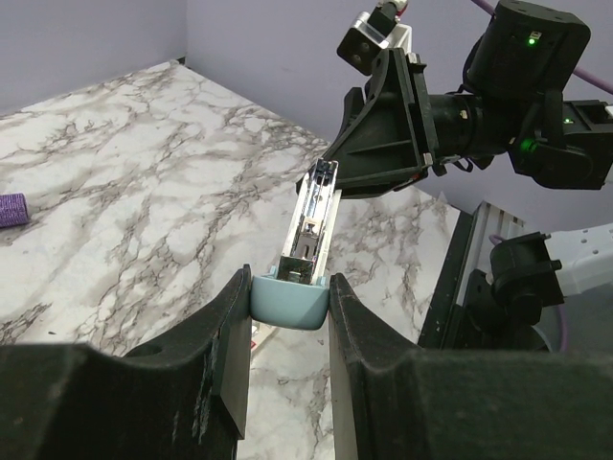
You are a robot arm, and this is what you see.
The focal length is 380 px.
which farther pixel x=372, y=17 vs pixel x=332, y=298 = Pixel x=372, y=17.
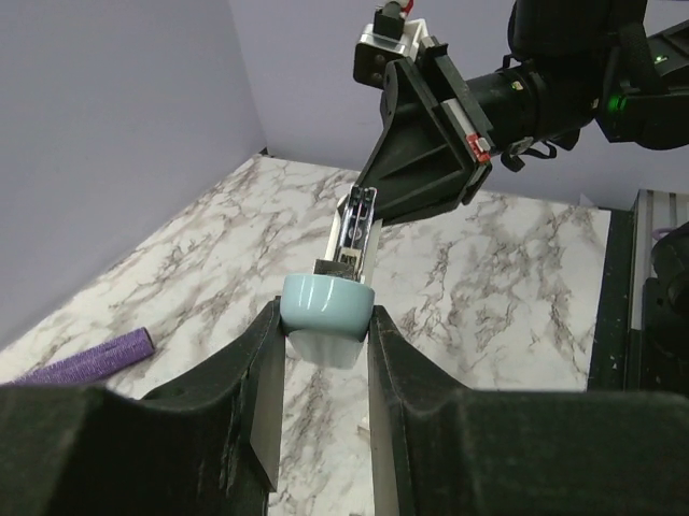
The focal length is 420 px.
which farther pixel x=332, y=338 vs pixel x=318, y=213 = Pixel x=318, y=213.
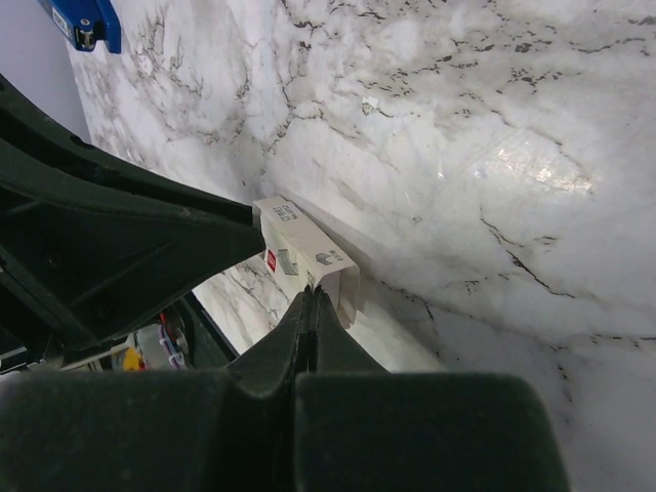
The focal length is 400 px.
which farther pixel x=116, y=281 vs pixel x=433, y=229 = Pixel x=116, y=281.
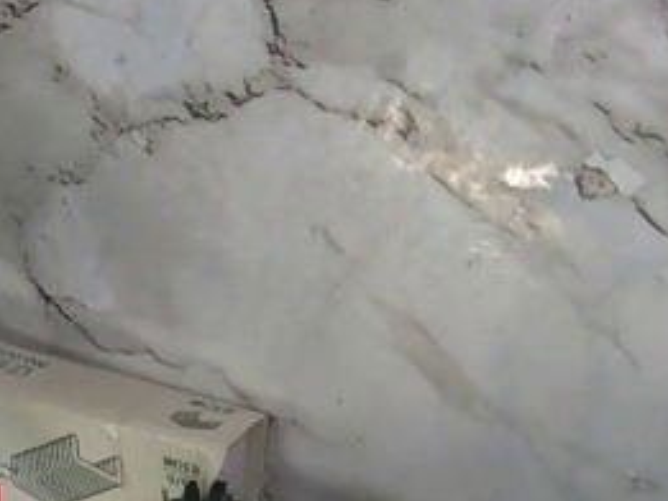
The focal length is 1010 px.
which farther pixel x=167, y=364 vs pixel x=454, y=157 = Pixel x=167, y=364.
